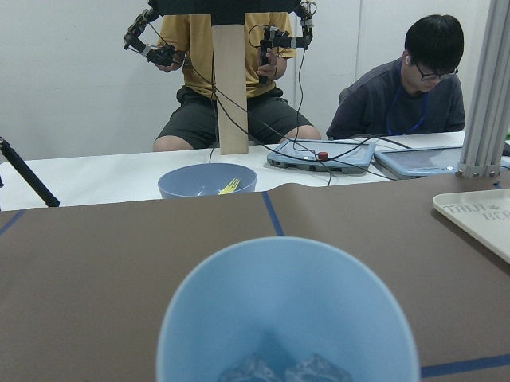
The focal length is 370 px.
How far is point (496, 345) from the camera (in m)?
0.32
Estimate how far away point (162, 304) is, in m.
0.38
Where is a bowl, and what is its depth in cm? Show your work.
Pixel: (202, 179)
Endpoints: (157, 183), (256, 175)
Size in pixels = √((256 − 157)² + (183 − 175)²) = 99 px
True size ≈ 19.8 cm
Distance from the camera = focal length × true size / size in pixels = 370 × 19.8 / 99 = 74.0 cm
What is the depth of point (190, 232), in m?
0.52
